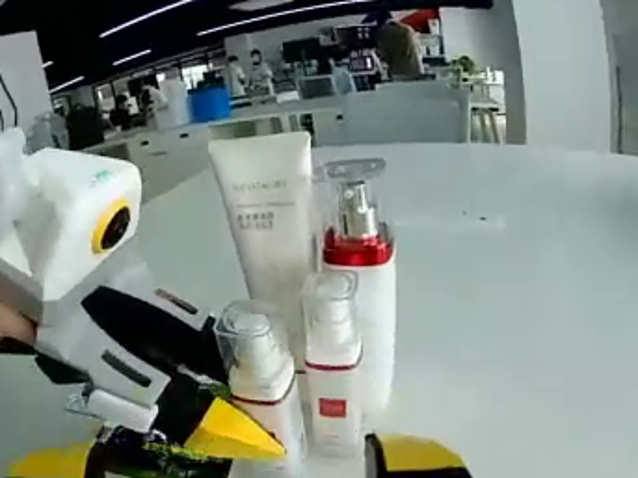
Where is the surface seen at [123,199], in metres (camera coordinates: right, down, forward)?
(-0.083, -0.018, 0.154)

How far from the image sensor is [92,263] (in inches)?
5.95

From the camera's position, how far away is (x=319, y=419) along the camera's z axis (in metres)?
0.20

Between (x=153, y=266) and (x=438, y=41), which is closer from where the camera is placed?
(x=153, y=266)

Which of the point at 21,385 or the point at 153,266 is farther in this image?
the point at 153,266

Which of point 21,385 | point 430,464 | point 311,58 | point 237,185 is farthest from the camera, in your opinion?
point 311,58

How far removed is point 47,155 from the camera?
0.456 feet

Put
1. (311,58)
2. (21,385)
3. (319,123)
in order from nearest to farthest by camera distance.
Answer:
(21,385), (319,123), (311,58)

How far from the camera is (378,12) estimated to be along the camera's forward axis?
5.02 meters

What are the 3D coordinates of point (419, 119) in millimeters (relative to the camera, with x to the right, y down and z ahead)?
(324, -369, 1162)

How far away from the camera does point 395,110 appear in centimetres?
119.4

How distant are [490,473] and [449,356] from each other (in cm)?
11.4

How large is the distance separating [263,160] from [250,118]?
2.52 meters

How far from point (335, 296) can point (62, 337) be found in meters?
0.13

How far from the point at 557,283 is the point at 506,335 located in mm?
117

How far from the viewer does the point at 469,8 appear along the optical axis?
15.208 feet

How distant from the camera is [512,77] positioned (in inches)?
92.19

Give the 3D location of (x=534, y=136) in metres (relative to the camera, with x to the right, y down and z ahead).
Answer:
(1.483, -0.692, 2.294)

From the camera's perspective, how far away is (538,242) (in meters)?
0.46

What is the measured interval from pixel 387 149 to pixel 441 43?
502.3 cm

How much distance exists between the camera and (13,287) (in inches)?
5.04

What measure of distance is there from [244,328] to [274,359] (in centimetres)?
2.1
